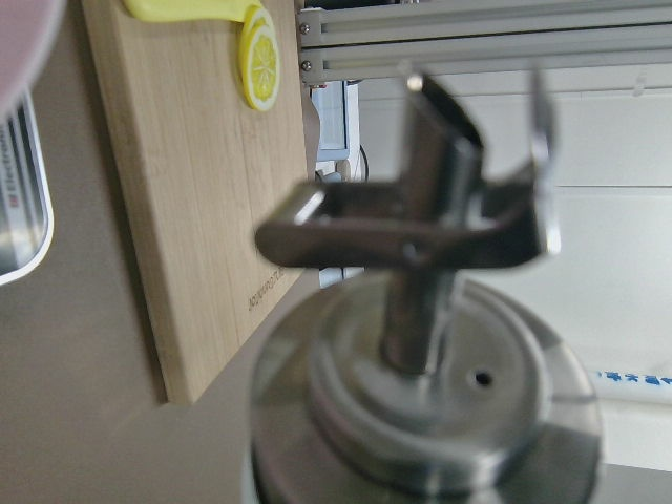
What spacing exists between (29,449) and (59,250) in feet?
0.27

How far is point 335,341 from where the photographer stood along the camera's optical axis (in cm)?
16.1

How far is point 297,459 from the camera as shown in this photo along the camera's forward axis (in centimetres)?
14.0

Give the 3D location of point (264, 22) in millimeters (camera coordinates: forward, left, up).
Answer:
(340, 51, 160)

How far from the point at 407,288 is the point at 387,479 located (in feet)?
0.17

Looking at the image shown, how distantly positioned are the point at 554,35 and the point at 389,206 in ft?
1.16

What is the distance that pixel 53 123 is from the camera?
0.20m

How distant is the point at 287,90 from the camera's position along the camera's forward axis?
1.348 ft

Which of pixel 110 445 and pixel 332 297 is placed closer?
pixel 332 297

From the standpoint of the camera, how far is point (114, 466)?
249 mm

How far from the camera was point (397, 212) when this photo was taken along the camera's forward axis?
0.447 ft

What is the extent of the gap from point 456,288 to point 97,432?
19.5 cm

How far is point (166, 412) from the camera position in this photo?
0.29 m

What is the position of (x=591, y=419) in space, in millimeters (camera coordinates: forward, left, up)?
(145, -76, -51)

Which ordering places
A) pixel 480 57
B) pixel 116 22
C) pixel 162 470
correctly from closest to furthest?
pixel 116 22
pixel 162 470
pixel 480 57

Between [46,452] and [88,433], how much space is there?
2.4cm

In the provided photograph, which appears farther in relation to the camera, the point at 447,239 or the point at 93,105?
the point at 93,105

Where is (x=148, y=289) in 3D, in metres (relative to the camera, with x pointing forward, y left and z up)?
(0.262, 0.102, -0.021)

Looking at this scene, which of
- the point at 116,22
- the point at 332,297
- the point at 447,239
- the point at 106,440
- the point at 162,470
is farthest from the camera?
the point at 162,470

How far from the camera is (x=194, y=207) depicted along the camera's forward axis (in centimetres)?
28.1

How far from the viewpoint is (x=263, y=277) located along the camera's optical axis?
37.8 cm

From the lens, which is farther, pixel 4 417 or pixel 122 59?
pixel 122 59

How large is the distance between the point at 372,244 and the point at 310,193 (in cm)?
3.3
